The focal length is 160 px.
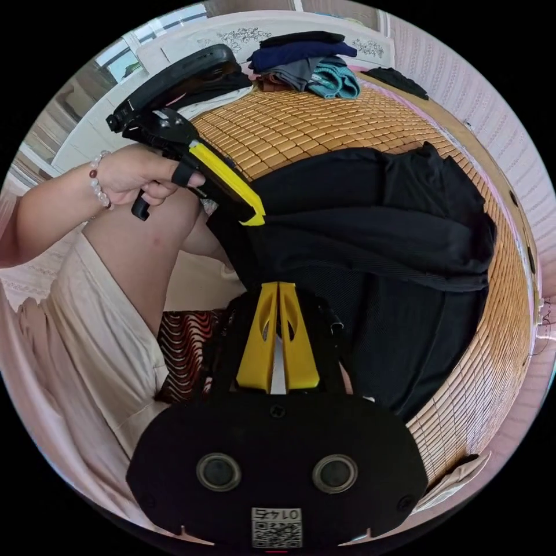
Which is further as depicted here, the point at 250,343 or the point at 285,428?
the point at 250,343

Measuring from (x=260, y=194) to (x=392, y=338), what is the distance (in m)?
0.247

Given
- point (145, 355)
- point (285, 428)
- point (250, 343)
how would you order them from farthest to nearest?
1. point (145, 355)
2. point (250, 343)
3. point (285, 428)

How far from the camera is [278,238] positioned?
0.627ft

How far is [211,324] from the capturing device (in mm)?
303

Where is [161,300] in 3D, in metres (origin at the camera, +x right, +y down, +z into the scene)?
(-0.173, 0.027, 0.203)

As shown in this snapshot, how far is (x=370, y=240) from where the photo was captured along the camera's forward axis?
6.96 inches

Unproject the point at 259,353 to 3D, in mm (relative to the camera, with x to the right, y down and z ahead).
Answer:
(-9, 31, 69)

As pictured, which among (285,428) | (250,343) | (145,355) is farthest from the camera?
(145,355)

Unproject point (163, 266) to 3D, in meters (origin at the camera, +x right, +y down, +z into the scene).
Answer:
(-0.171, -0.024, 0.206)

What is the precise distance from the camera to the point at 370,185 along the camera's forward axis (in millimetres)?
188

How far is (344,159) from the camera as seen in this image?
0.196m

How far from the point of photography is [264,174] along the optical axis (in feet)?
0.704

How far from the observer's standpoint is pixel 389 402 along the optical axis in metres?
0.141

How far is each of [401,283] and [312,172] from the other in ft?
0.620

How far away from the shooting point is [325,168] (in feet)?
0.647

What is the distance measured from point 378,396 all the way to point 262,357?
18.2cm

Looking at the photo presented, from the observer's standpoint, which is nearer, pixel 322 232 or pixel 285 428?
pixel 285 428

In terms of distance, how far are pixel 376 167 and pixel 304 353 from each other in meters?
0.283

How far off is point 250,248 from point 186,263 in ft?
2.405

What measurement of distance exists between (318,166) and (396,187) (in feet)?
0.408

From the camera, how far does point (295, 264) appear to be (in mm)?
185

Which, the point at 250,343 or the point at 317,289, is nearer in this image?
the point at 250,343
